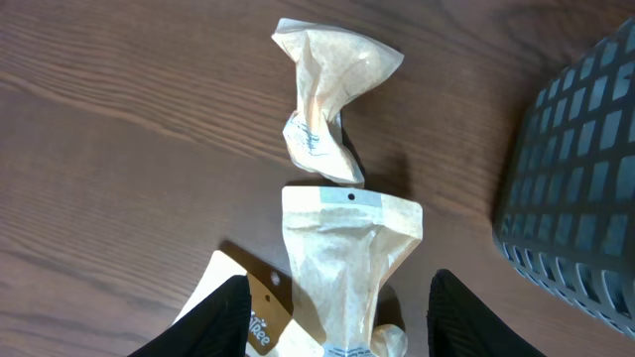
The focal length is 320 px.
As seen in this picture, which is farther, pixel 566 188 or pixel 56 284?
pixel 56 284

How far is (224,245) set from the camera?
0.374 metres

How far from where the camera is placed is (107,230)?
14.87 inches

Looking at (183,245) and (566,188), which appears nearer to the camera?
(566,188)

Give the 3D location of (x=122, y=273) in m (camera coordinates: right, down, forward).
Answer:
(-0.230, 0.110, 0.373)

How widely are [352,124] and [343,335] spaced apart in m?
0.230

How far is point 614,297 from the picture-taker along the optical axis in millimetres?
176

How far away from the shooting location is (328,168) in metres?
0.335

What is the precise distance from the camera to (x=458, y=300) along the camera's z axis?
7.4 centimetres

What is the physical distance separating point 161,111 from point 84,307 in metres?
0.246

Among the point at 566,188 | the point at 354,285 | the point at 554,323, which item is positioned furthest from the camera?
the point at 554,323

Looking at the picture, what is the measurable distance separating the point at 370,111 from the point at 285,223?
6.52 inches

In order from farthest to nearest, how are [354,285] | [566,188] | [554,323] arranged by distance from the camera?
[554,323] → [354,285] → [566,188]

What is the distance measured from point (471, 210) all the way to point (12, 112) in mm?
566

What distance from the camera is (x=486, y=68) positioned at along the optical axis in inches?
15.22

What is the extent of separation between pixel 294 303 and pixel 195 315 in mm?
308

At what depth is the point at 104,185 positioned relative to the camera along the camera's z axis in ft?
1.254

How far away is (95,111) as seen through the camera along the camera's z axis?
39.0 cm

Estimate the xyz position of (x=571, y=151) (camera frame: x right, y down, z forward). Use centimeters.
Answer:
(19.2, -2.1, 24.3)

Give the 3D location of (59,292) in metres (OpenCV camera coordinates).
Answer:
(-0.305, 0.133, 0.373)

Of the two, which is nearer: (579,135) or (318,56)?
(579,135)

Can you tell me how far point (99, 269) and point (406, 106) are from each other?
1.342ft

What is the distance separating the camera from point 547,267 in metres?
0.243
